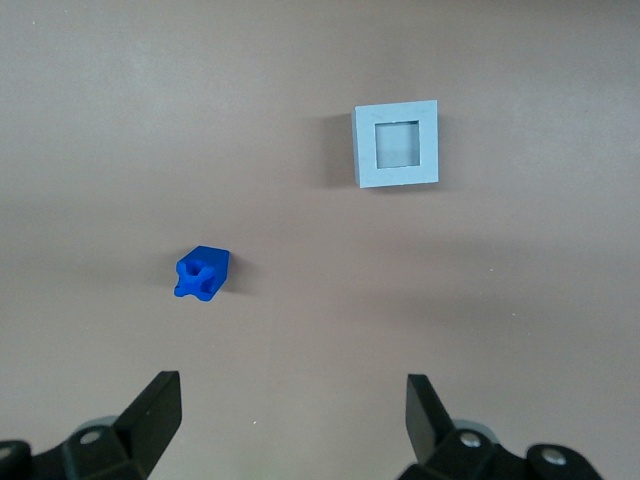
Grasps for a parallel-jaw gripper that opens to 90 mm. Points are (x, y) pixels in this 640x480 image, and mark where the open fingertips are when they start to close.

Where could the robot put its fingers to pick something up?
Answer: [[170, 272], [228, 281]]

